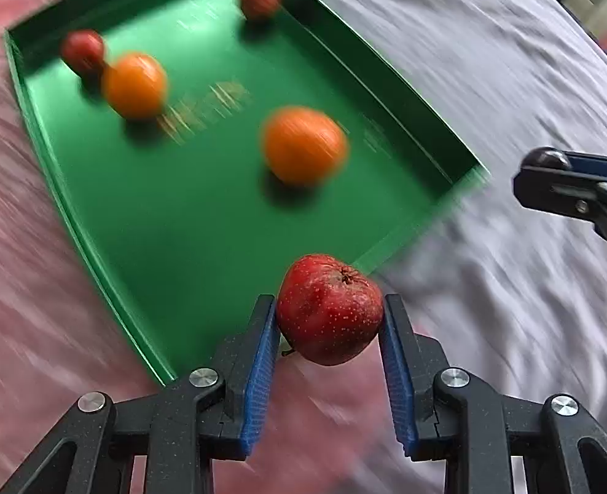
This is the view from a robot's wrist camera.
<question>how far between the point at (388, 423) and the point at (526, 396)
Give it in centimeters. Just the number.</question>
<answer>9.3</answer>
<question>how far between the point at (320, 373) and the point at (83, 83)
Give it in centimeters. Just the number.</question>
<answer>24.5</answer>
<question>how far between the point at (357, 127) and the point at (40, 291)
Give it in centimeters. Just the number.</question>
<answer>22.6</answer>
<question>Is the distance from the camera to the point at (388, 423) greater than the distance to the point at (83, 83)? (Y/N)</question>
<answer>N</answer>
<question>From where this photo was taken, how far away is the point at (357, 127)? Give it in centimeters. Just the number.</question>
<answer>24.3</answer>
<question>Please report how much more distance separates the camera from the point at (118, 193) than from the point at (40, 291). Give it in centimeters. Just the number.</question>
<answer>2.8</answer>
<question>So how far away from us is the point at (320, 373) in this picture? Give it in centimeters. Just the number.</question>
<answer>17.0</answer>
